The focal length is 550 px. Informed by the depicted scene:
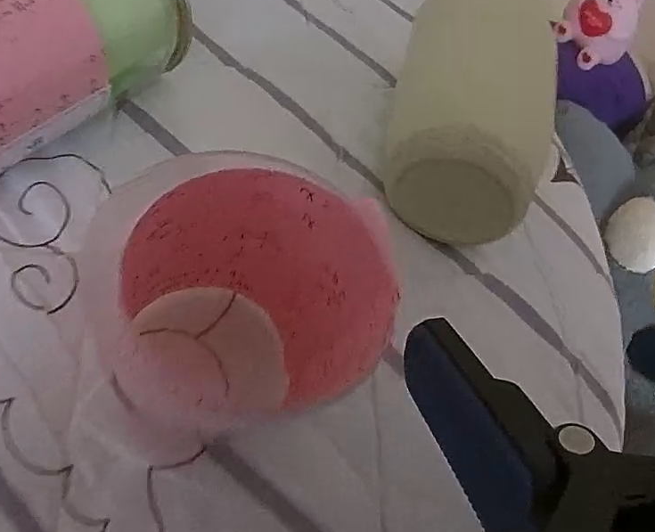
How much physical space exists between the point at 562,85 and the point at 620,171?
0.477ft

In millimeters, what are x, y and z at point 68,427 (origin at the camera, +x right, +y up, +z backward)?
(-72, -50, -144)

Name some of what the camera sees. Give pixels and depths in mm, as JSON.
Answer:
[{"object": "pink-and-green jar", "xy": [11, 71], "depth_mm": 137}, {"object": "pale green jar", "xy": [471, 114], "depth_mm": 191}]

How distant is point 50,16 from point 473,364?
15.7cm

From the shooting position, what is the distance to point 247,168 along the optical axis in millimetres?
131

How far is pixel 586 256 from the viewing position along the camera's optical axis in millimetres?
267

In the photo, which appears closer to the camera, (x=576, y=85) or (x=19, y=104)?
(x=19, y=104)

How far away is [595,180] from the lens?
67.1 centimetres

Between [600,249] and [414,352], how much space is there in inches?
8.28

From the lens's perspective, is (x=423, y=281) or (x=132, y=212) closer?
(x=132, y=212)

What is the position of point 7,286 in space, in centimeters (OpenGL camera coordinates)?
(-10.1, -1.0, -15.5)

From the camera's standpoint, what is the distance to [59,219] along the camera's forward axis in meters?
0.174

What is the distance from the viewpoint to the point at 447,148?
0.192m

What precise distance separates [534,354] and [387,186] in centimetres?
9.5

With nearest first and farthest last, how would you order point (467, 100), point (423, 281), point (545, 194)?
1. point (467, 100)
2. point (423, 281)
3. point (545, 194)

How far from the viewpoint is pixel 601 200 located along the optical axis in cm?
66.8

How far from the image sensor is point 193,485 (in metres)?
0.150

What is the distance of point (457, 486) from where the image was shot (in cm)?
17.9
